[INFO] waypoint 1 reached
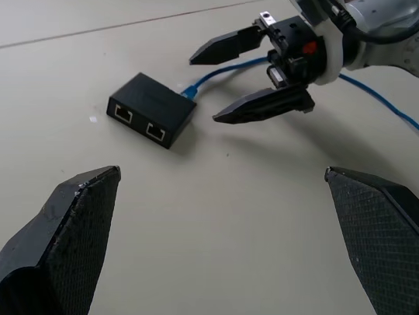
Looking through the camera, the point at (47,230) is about 0.062 metres away.
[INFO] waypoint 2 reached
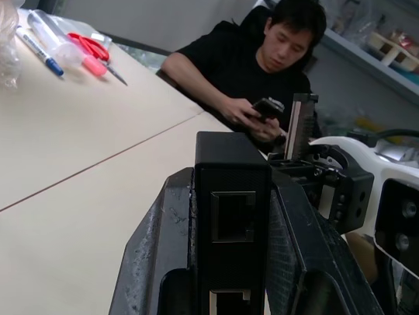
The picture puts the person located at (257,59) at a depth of 1.100 metres.
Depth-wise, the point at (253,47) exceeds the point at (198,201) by 1.030 metres.
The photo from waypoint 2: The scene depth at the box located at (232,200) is 0.079 metres.
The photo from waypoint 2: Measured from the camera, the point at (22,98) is 0.315 metres away.
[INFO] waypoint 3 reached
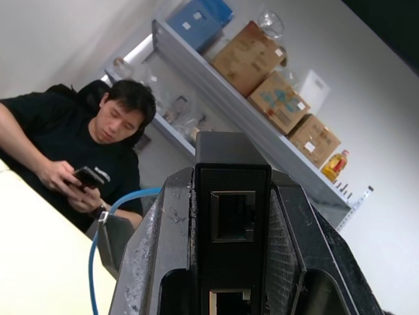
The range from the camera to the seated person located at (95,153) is 1.096 metres.
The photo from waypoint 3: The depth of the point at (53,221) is 0.573 metres.
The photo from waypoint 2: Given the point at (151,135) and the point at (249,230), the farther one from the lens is the point at (151,135).
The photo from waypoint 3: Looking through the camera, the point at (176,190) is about 0.080 metres away.
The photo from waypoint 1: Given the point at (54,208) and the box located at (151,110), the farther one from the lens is the box located at (151,110).
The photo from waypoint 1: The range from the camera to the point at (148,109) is 0.219 metres.
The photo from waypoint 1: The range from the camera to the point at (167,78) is 0.269 metres.
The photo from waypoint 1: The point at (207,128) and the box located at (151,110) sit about 0.049 metres from each other.
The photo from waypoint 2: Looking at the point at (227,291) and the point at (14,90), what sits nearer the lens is the point at (227,291).
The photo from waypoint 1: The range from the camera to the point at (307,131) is 0.296 metres.
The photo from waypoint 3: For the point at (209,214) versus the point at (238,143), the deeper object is the point at (238,143).
